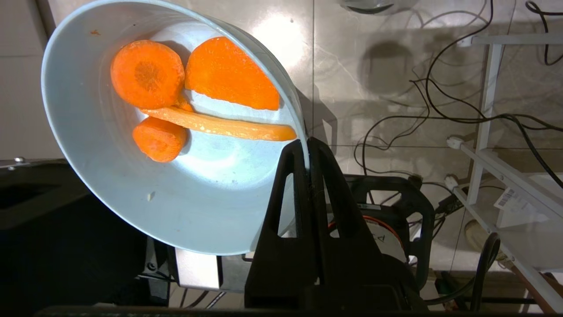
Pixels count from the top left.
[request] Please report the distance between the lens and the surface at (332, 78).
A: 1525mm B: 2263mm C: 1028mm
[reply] C: 1028mm
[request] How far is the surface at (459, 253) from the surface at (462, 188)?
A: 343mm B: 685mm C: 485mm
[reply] A: 343mm
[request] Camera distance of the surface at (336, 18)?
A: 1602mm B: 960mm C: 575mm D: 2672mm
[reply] B: 960mm
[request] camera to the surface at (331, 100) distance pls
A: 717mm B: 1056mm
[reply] B: 1056mm
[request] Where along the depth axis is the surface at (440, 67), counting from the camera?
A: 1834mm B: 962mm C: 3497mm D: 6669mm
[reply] B: 962mm
